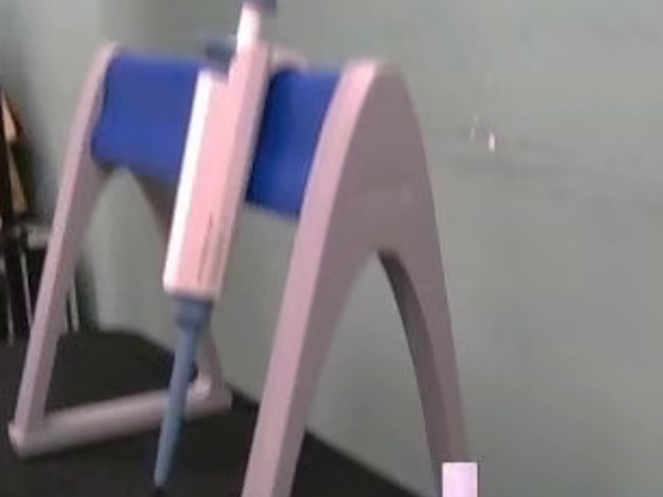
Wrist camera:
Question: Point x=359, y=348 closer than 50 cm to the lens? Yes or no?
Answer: no

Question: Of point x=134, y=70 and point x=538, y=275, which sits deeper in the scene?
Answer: point x=538, y=275

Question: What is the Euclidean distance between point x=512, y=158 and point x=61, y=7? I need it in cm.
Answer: 114.3

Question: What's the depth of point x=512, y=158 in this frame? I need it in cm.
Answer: 80.0

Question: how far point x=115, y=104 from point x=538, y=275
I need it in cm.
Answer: 41.6

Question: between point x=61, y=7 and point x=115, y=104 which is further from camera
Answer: point x=61, y=7

